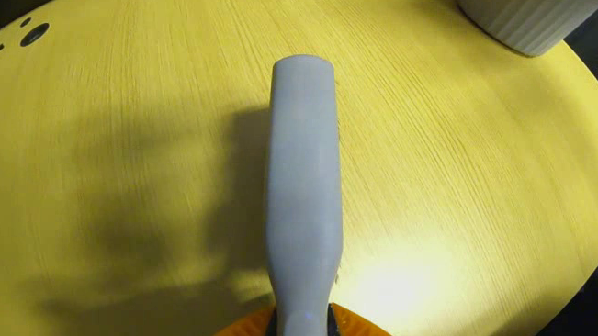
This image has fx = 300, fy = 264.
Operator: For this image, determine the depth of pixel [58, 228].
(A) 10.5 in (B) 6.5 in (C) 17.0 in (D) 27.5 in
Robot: B
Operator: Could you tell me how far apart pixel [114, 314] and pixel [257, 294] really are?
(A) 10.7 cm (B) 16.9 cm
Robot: A
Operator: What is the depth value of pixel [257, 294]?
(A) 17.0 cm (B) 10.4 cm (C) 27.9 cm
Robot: A
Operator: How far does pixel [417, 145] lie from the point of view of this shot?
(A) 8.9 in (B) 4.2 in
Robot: A
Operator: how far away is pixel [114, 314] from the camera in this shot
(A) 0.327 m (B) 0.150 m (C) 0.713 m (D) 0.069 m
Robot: B
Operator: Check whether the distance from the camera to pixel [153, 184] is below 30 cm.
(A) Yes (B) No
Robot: A
